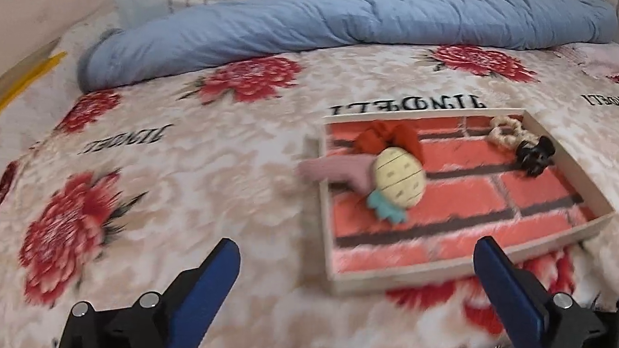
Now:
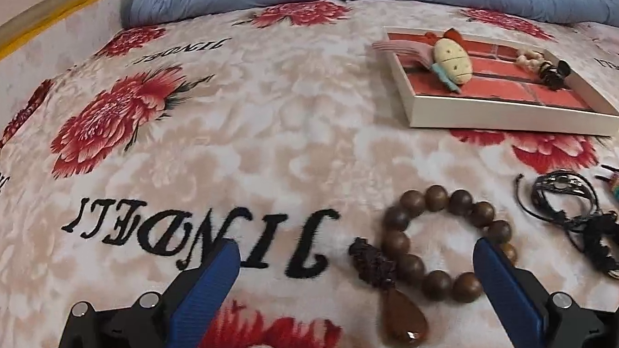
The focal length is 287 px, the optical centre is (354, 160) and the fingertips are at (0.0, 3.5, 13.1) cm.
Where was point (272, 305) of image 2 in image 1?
out of view
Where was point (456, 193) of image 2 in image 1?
out of view
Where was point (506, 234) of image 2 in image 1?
out of view
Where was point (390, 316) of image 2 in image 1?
out of view
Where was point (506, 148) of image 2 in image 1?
[453, 308]
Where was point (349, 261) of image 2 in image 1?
out of view
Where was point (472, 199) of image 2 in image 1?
out of view
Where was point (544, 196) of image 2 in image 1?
out of view
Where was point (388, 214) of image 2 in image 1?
out of view
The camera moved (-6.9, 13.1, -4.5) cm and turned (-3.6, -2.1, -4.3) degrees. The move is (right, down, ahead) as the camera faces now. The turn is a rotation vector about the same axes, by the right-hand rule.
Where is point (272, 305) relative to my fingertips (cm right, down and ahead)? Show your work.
In image 1: out of view, so can't triangulate
Depth by eye: about 14.6 cm
Right of the camera: about -4.8 cm
Down from the camera: about 8.4 cm
Offset = (right, down, depth) - fingertips = (-4.8, 8.4, 14.6) - (0.0, 3.5, 13.1) = (-4.8, 4.9, 1.5) cm
Between the fingers? no
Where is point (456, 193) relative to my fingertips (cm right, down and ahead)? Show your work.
In image 1: out of view, so can't triangulate
Depth by eye: about 20.5 cm
Right of the camera: about 7.6 cm
Down from the camera: about 2.5 cm
Offset = (right, down, depth) - fingertips = (7.6, 2.5, 20.5) - (0.0, 3.5, 13.1) = (7.6, -1.0, 7.4) cm
Between the fingers? no
